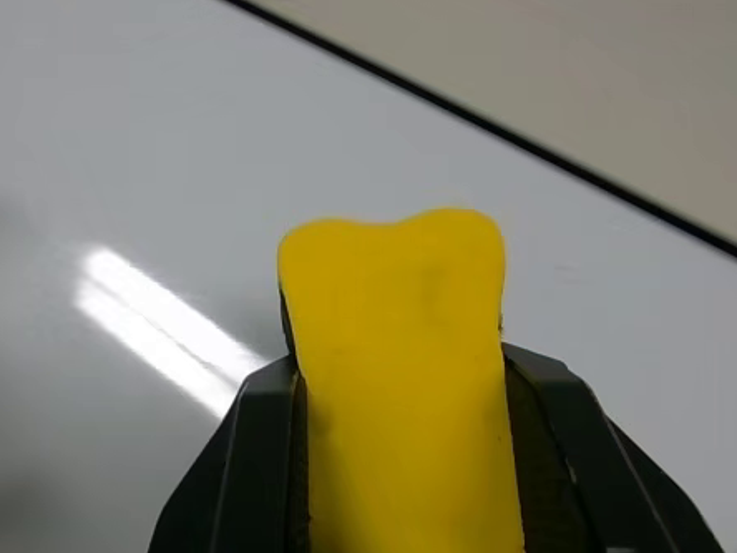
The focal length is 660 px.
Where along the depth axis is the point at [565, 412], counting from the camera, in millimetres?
78 millimetres or so.

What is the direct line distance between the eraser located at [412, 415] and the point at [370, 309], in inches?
It's about 0.7 inches.

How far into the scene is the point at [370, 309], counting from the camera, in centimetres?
Somewhere near 9.9 centimetres.

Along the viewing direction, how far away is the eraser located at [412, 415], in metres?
Approximately 0.090 metres.

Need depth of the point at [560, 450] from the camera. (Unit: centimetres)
It's 7.2 centimetres away.

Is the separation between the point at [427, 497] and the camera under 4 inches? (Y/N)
Y

